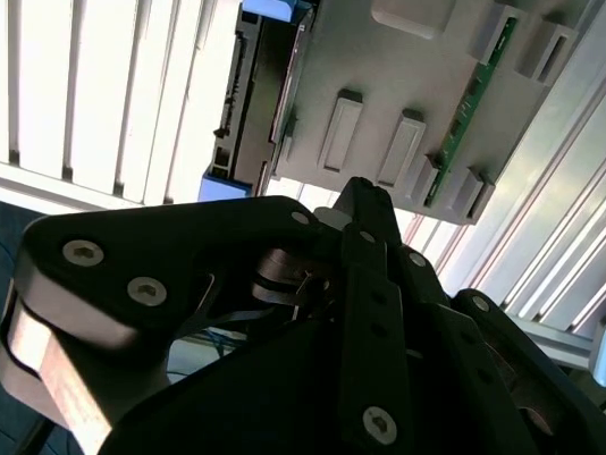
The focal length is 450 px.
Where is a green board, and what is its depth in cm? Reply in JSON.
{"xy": [482, 75], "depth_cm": 29.2}
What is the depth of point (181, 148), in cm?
34.2
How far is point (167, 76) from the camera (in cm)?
31.3
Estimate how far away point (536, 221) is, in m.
0.37
